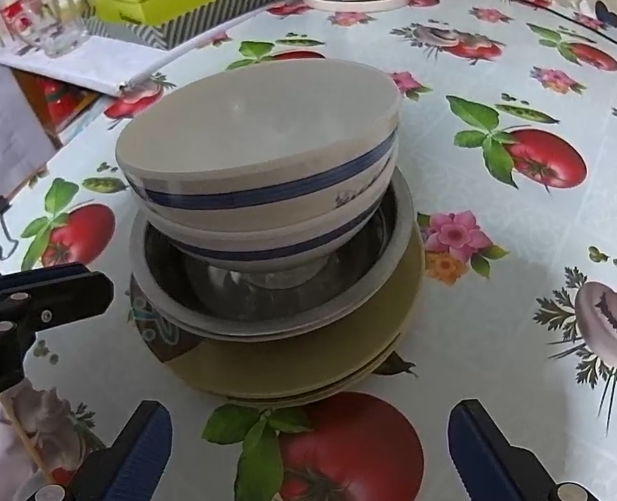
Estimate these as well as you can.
- camera to the spot at <400, 200> distance pls
In centimeters, please. A rough figure will do.
- roughly 18 cm
- Please report the distance between the lens and the spot at <225, 428>. In centimeters, please. A rough figure will do.
- roughly 19 cm
- Out of the spot at <1, 27> and the spot at <530, 173>, which is closer in?
- the spot at <530, 173>
- What is the distance between the camera and the spot at <360, 81>? In centimeters, please. A rough figure will do.
- roughly 17 cm
- Could you check which is nearer to the camera, the spot at <299, 170> or the spot at <107, 432>?
- the spot at <299, 170>
- How far is the spot at <400, 200> to the spot at <1, 27>? In centimeters, please. A rough figure will do.
- roughly 104 cm
